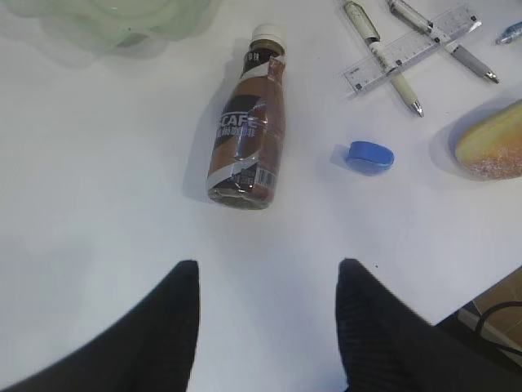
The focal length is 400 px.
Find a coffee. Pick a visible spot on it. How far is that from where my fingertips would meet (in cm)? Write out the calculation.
Where the fingertips would meet: pixel (269, 288), depth ≈ 12.0 cm
Coffee: pixel (248, 130), depth ≈ 32.4 cm
Ahead = object depth - fingertip depth = 32.4 - 12.0 = 20.4 cm
Right of the fingertips ≈ -1.3 cm
Down from the fingertips ≈ -7.4 cm
Total distance = √(ahead² + right² + down²) = √(20.4² + (-1.3)² + (-7.4)²) = 21.7 cm
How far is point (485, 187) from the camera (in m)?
0.396
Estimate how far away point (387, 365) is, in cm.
7.9
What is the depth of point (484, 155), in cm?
35.6
